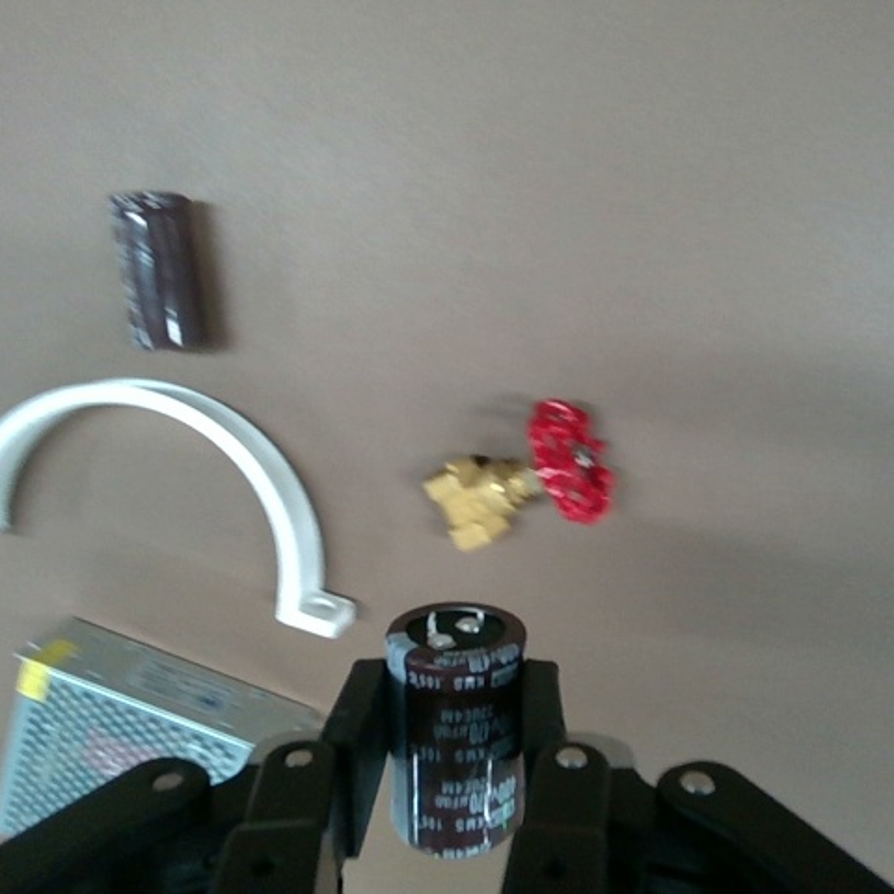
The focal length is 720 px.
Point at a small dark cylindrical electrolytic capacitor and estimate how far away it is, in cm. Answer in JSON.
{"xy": [457, 652], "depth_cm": 14.8}
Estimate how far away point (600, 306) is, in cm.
30.1
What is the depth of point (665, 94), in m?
0.28
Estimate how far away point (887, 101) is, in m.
0.27
